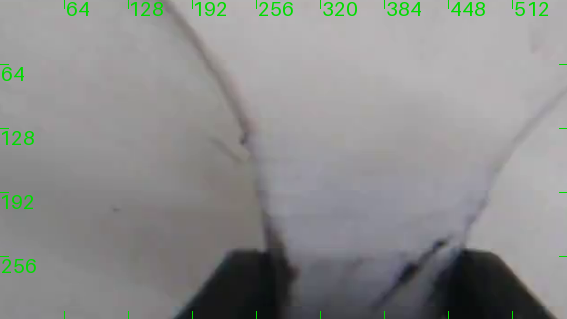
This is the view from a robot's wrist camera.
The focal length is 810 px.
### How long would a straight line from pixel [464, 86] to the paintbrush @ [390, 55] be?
0.010 m.

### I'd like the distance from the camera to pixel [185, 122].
0.169 m.

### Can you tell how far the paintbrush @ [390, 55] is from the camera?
0.105 m.

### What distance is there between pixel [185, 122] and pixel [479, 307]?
0.088 m.

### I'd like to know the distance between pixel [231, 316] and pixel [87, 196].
0.083 m.

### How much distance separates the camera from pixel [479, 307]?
0.097 m.

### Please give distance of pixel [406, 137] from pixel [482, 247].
0.075 m.

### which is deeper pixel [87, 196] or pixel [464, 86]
Pixel [87, 196].

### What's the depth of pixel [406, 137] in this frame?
0.104 m.

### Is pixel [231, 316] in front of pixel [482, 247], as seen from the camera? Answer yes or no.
Yes.

